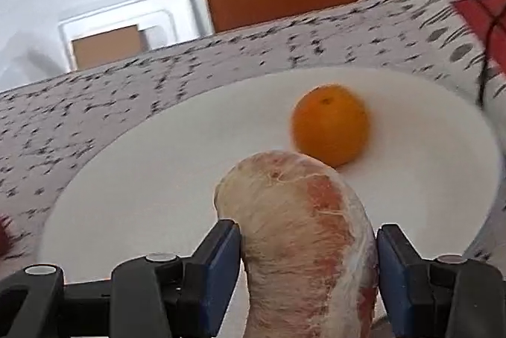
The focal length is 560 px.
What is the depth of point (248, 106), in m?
0.319
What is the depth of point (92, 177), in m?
0.272
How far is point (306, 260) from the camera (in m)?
0.120
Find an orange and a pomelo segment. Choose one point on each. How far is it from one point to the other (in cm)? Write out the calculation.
Orange: at (331, 124), depth ≈ 27.2 cm
Pomelo segment: at (307, 272), depth ≈ 11.8 cm
Offset across the image ≈ 2.8 cm
Depth offset = 27.2 - 11.8 = 15.4 cm
Straight-line distance = √(offset across the image² + depth offset²) = √(2.8² + 15.4²) = 15.7 cm
